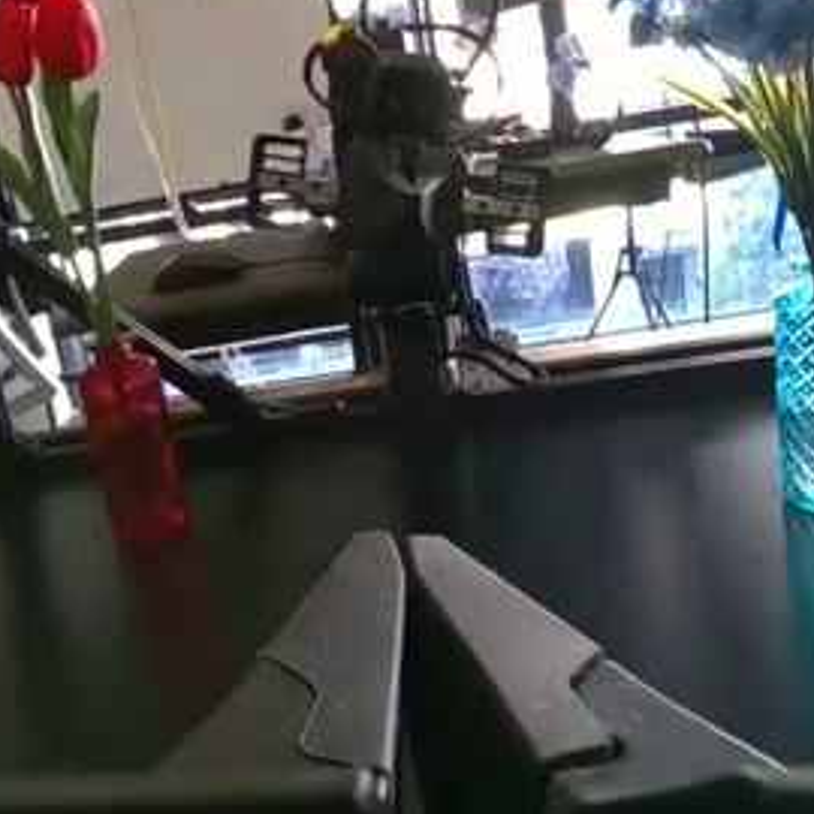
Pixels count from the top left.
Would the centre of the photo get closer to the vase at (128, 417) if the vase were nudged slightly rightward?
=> yes
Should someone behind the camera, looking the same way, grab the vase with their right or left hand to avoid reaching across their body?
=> left
